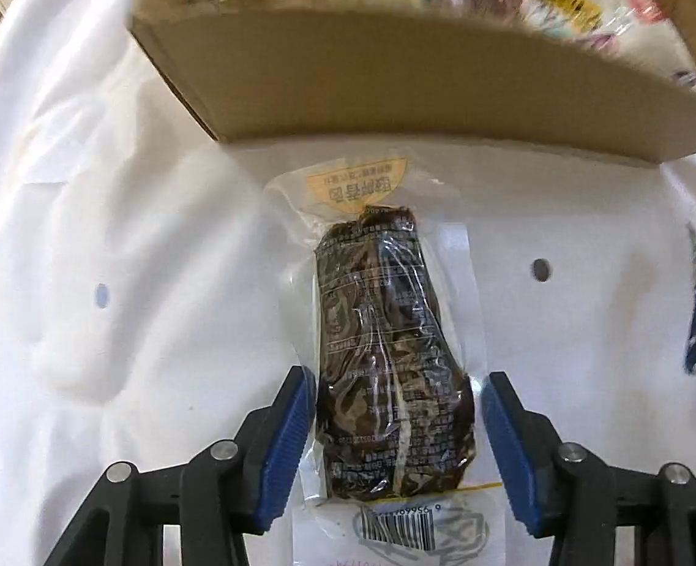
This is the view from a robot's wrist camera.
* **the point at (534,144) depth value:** 6.6 inches
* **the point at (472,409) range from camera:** 4.1 inches
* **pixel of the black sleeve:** Not in this picture
